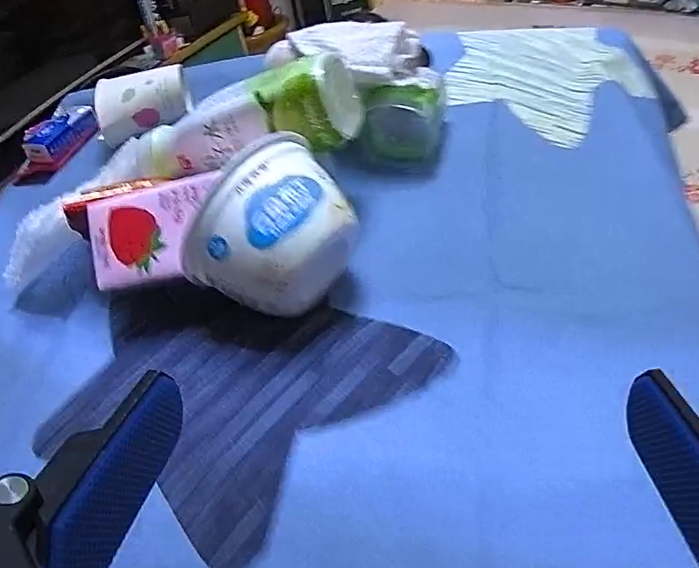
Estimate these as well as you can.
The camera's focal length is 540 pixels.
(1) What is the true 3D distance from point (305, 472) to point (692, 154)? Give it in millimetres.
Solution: 1277 mm
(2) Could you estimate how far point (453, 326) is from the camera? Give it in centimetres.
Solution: 25.2 cm
